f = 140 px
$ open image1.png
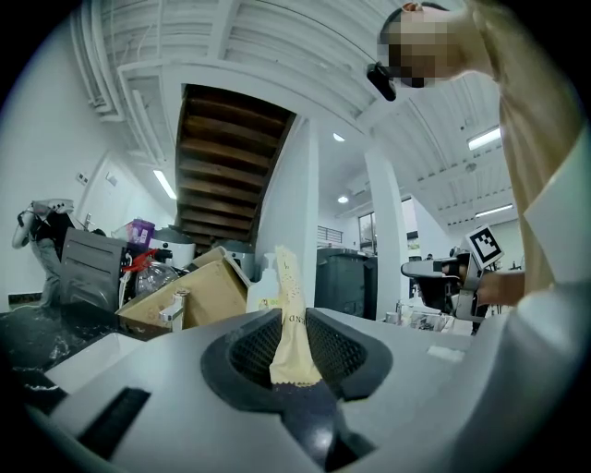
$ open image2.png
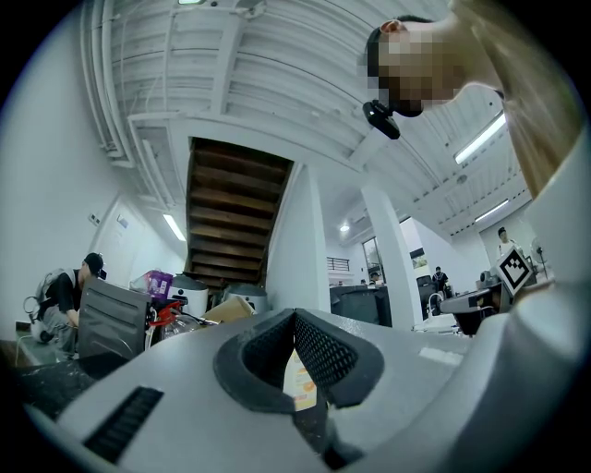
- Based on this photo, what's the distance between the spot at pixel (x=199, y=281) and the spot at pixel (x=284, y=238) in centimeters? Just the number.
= 121
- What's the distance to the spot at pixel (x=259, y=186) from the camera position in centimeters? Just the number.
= 175
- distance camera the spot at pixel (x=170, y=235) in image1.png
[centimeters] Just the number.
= 111
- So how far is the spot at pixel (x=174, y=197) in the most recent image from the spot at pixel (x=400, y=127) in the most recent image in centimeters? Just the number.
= 365
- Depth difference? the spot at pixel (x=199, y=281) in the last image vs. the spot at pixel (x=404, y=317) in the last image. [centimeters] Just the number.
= 32
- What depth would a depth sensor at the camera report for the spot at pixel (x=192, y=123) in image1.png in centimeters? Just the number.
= 111
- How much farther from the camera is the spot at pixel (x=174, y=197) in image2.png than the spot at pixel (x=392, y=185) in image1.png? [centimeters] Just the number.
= 70
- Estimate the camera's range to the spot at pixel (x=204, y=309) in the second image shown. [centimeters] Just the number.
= 130
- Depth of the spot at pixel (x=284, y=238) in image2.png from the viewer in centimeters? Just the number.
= 197
